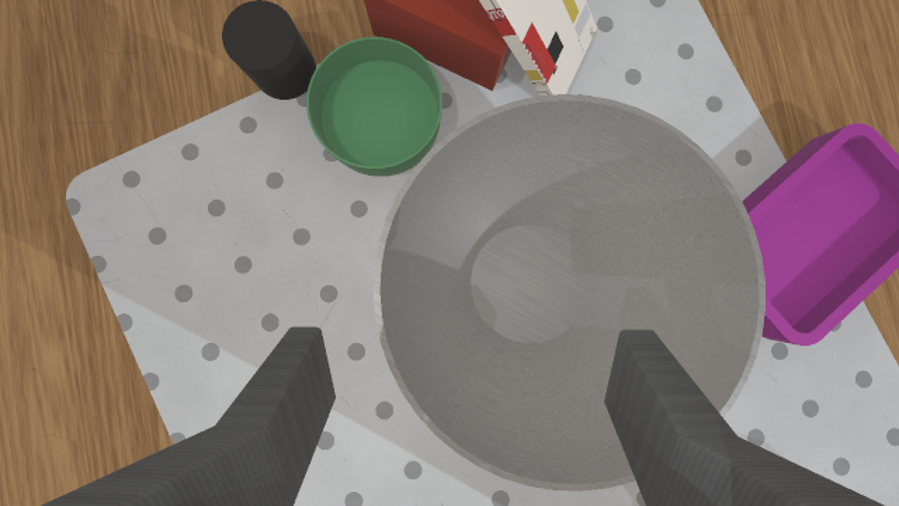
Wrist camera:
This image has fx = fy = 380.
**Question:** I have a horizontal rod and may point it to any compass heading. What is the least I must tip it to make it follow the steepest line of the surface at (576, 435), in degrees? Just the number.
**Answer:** 65

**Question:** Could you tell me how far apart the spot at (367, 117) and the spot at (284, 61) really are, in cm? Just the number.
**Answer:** 4.5

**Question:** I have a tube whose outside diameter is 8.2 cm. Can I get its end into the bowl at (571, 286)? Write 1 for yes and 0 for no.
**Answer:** 1

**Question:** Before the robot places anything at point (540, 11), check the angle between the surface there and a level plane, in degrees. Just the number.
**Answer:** 48

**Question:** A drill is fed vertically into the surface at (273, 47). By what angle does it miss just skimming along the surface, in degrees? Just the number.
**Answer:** 90

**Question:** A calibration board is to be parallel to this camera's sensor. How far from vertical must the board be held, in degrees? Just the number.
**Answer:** 86

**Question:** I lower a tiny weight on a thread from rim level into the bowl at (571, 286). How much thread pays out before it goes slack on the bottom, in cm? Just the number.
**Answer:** 6.3

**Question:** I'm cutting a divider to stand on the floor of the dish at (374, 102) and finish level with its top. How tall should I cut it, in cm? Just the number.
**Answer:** 1.7

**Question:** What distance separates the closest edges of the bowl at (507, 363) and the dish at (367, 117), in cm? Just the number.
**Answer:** 3.2

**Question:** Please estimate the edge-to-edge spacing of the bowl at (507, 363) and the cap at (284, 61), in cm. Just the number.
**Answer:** 9.2

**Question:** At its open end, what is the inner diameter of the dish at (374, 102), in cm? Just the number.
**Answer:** 6.3

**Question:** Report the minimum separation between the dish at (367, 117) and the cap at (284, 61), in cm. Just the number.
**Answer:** 0.8

